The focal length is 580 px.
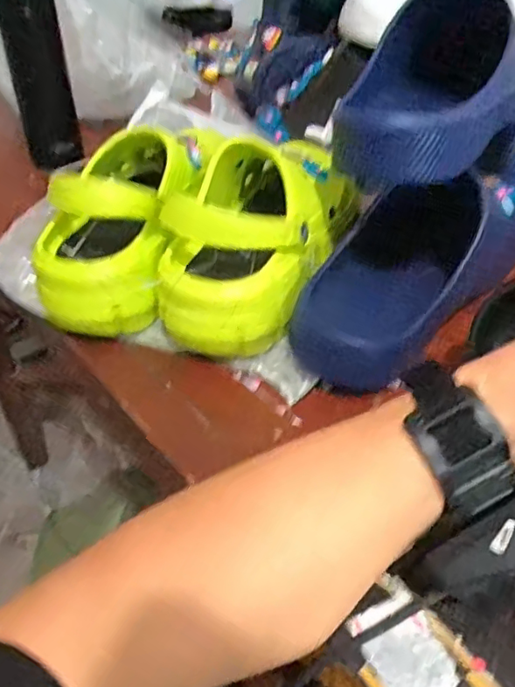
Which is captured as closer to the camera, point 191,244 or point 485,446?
point 485,446

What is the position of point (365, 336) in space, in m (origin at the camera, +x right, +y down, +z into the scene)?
(0.078, -0.005, 0.424)

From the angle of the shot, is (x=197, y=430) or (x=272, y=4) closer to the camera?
(x=197, y=430)

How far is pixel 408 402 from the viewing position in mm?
277

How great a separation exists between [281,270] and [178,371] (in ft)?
0.348

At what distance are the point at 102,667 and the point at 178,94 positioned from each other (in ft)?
2.617

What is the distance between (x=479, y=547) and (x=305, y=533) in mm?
75

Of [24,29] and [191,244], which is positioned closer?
[191,244]

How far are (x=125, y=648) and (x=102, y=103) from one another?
26.98 inches

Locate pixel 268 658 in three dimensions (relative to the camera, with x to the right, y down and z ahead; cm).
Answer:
(0.5, 14.6, 27.2)

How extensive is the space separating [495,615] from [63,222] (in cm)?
39.4

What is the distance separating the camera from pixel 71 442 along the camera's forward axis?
4.712 feet

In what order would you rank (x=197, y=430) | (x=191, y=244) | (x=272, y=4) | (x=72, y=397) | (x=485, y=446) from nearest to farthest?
(x=485, y=446), (x=197, y=430), (x=191, y=244), (x=272, y=4), (x=72, y=397)

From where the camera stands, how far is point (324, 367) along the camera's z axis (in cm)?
41.7

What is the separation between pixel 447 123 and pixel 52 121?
0.491m

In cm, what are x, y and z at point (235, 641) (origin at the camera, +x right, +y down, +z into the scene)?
(-1.0, 13.7, 26.8)

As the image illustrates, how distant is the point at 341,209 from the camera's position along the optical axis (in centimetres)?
49.3

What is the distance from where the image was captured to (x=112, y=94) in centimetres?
77.6

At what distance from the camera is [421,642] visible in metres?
0.275

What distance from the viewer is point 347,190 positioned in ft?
1.633

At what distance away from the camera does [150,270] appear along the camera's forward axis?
439 mm

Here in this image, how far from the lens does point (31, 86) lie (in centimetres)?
66.6

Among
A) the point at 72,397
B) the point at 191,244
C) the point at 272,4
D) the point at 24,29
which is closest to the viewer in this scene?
the point at 191,244
